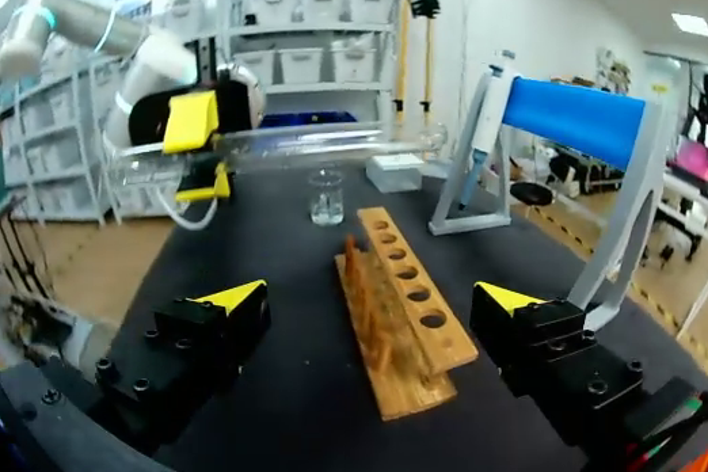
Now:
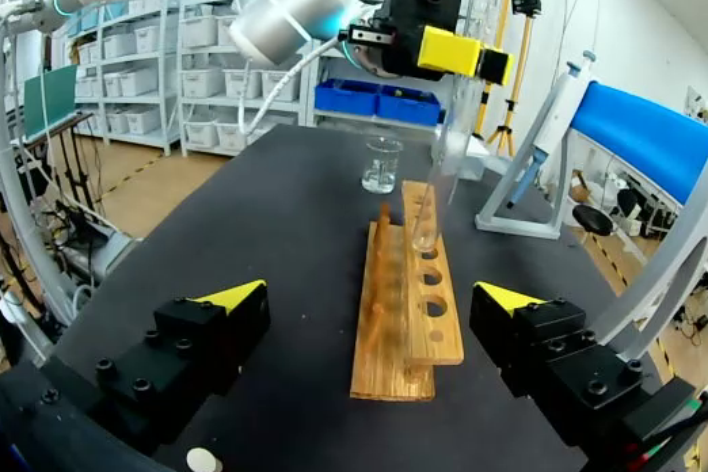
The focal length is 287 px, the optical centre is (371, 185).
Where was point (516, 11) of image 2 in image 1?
[415, 15]
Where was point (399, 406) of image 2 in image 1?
[427, 413]
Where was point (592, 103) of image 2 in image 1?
[519, 99]
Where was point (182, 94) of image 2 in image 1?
[105, 160]
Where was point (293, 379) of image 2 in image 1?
[326, 423]
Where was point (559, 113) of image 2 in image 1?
[490, 114]
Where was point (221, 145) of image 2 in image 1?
[154, 206]
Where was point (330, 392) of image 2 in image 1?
[365, 423]
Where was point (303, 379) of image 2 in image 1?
[335, 420]
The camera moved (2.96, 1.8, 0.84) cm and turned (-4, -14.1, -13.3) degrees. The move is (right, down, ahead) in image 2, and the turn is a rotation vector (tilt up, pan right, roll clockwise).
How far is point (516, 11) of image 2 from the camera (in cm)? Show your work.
Match in image 1: (415, 15)
Lens distortion: too large to triangulate
Depth by eye ≈ 166.5 cm
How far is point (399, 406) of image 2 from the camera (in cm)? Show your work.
Match in image 1: (427, 413)
Lens distortion: too large to triangulate
Depth by eye ≈ 18.1 cm
